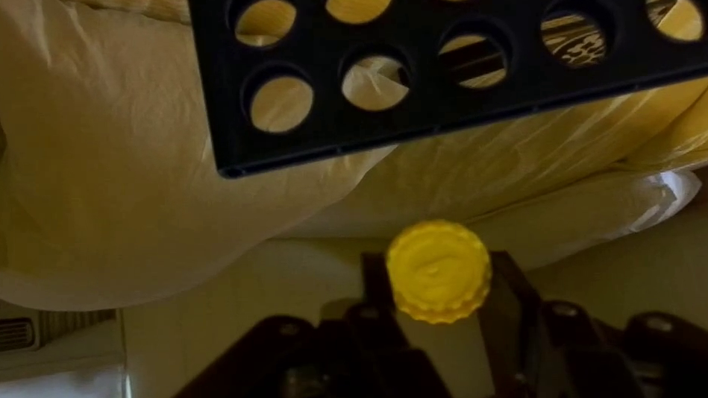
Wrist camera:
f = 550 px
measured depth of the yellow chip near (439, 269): 15 cm.
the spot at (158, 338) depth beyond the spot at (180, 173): 88 cm.
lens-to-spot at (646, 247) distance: 152 cm.
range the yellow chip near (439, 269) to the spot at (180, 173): 38 cm.
